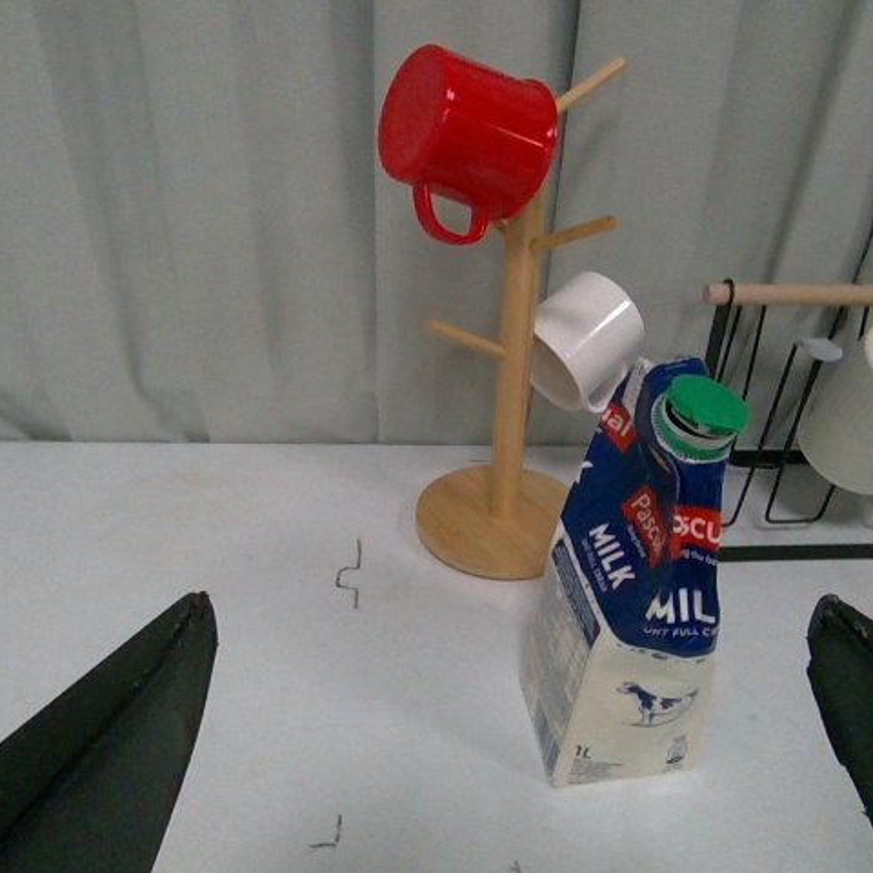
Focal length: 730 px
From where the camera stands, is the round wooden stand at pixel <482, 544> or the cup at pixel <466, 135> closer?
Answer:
the cup
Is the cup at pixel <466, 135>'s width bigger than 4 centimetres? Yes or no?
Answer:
yes
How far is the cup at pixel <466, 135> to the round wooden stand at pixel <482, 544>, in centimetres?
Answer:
~26.9 centimetres
